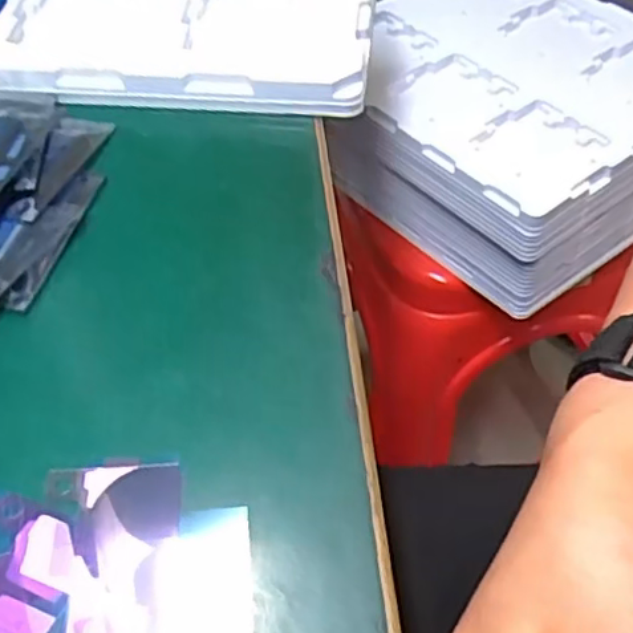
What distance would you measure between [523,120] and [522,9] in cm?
18.2

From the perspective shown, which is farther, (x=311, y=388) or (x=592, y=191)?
(x=592, y=191)

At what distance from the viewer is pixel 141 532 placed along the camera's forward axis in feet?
0.869

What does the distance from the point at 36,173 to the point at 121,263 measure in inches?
2.60

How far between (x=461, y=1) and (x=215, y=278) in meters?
0.557

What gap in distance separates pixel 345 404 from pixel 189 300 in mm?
92

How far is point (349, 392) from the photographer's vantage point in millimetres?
307

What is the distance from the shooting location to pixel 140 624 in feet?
0.796

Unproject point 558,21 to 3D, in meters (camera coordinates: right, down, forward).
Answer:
(0.236, -0.285, 0.771)

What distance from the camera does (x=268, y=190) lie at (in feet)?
1.299

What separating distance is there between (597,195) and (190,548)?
489mm

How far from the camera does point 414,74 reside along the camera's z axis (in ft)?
2.367

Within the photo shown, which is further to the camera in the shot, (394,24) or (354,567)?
(394,24)

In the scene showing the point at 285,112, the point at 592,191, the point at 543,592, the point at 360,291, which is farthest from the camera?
the point at 360,291

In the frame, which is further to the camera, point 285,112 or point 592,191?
point 592,191

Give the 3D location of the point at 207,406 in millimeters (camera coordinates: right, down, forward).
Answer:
(-43, 37, 307)

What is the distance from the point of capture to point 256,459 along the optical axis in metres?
0.286

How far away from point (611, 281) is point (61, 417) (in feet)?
1.979

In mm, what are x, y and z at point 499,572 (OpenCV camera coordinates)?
(54, 75, 218)

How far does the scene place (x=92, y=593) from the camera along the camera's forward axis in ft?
0.820

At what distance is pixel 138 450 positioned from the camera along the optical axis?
0.292m

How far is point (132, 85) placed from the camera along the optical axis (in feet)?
1.428

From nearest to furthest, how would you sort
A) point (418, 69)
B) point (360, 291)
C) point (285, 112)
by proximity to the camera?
point (285, 112) < point (418, 69) < point (360, 291)
